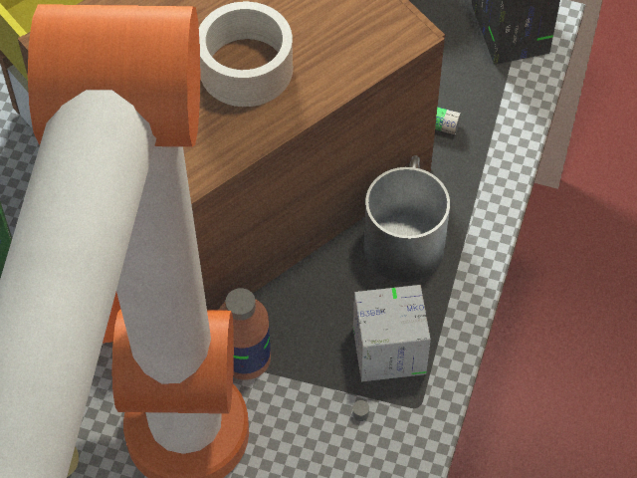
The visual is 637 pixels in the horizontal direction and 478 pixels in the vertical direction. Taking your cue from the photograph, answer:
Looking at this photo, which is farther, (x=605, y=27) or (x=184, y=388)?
(x=605, y=27)

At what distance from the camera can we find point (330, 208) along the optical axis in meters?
1.718

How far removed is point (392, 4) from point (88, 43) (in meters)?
0.640

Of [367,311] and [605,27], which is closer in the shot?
[367,311]

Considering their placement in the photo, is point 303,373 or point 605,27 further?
point 605,27

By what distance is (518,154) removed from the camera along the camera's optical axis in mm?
1834

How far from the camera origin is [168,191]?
3.876 feet

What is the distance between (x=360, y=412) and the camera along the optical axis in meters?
1.650

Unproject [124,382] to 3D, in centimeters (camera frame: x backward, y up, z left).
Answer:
(-146.5, -13.3, 18.0)

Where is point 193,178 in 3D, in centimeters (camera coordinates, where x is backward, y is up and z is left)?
(-152.4, 5.8, 12.1)

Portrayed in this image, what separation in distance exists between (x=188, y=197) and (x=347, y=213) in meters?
0.538

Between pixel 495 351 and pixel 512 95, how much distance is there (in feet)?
2.408

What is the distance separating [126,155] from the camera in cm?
104.3

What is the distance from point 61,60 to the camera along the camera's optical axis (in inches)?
41.24

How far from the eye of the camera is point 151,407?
148.4 cm

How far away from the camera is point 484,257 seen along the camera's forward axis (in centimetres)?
176.3

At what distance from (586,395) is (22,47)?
121.1cm

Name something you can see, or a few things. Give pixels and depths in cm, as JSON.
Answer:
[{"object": "bottle", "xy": [249, 334], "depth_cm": 160.7}]
